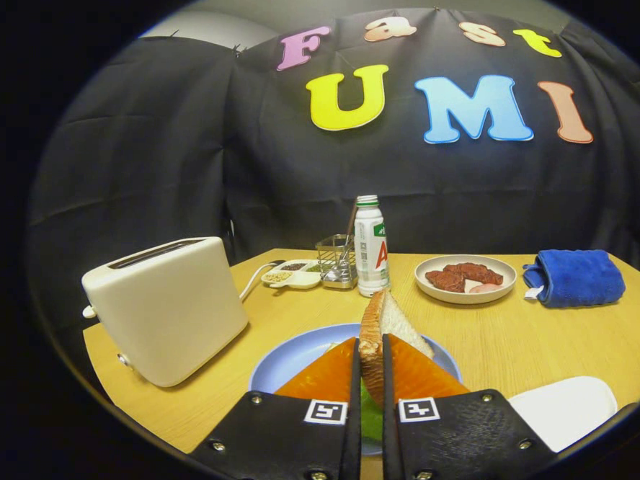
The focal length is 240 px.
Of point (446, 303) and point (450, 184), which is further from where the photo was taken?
point (450, 184)

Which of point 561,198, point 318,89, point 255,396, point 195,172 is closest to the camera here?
point 255,396

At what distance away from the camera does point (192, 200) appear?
0.898 meters

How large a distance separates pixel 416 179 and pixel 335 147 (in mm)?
303

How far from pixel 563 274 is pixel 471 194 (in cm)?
42.0

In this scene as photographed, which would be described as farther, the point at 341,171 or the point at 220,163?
the point at 220,163

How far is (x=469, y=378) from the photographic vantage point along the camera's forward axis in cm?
17.3

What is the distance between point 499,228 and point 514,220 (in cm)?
5.6

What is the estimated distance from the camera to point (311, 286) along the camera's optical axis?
1.651ft

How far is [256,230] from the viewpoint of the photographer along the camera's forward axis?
100.8cm

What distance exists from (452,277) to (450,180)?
1.214ft

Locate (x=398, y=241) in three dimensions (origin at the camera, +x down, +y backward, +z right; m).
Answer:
(0.003, -0.712, 0.246)

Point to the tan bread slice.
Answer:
(384, 330)

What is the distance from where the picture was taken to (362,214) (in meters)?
0.404

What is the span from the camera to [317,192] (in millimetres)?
814

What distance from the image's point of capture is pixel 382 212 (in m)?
0.718

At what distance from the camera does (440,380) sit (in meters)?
0.075

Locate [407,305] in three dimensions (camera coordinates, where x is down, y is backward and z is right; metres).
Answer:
(0.130, -0.371, 0.147)

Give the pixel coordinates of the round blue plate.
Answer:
(285,366)
